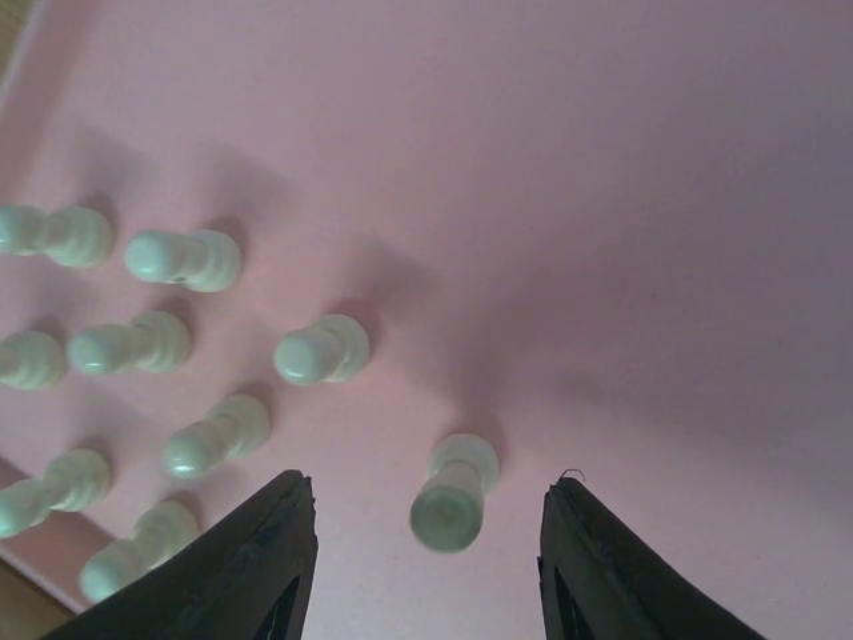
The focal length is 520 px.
lateral move to align with the pink tray at pixel column 579, row 207 - 3.2 cm to the right
the pink tray at pixel column 579, row 207 along-axis distance ahead of gripper - 4.6 cm
the pink tray at pixel column 579, row 207 up/down offset (gripper frame) - 4.4 cm up
